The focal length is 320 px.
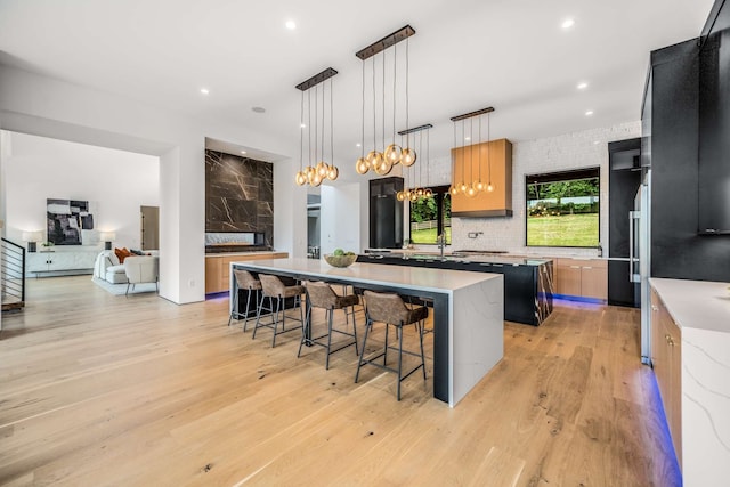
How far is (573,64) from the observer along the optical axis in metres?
3.52

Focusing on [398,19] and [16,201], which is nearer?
[398,19]

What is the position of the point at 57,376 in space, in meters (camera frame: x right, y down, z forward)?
(-2.50, 1.09, 2.60)

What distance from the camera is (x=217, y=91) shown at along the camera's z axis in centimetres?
429

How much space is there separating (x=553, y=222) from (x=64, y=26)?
24.3 ft

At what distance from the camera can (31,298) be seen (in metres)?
5.66

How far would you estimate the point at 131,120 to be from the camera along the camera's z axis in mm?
4555

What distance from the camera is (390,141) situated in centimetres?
655

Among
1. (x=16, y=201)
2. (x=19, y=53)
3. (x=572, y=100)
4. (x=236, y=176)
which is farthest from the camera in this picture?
(x=16, y=201)

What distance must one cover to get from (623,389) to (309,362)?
249 centimetres

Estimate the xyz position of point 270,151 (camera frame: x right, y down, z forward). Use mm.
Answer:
(-1834, -1801, 6234)

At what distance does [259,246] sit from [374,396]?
542 cm

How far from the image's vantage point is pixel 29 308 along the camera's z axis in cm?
491

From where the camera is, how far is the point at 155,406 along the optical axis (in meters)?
2.16

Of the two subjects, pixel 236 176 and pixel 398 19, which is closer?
pixel 398 19

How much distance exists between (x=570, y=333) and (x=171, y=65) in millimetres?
5526

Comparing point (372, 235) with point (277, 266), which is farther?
point (372, 235)

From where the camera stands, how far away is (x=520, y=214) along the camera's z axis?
646 centimetres

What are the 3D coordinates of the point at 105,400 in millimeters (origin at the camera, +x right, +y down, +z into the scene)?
(-1818, 1103, 2240)

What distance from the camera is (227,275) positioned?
6.01m

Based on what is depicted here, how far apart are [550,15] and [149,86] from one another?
4562 millimetres

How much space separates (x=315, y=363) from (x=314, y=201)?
951 cm

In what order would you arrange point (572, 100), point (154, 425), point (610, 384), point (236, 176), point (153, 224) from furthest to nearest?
1. point (153, 224)
2. point (236, 176)
3. point (572, 100)
4. point (610, 384)
5. point (154, 425)
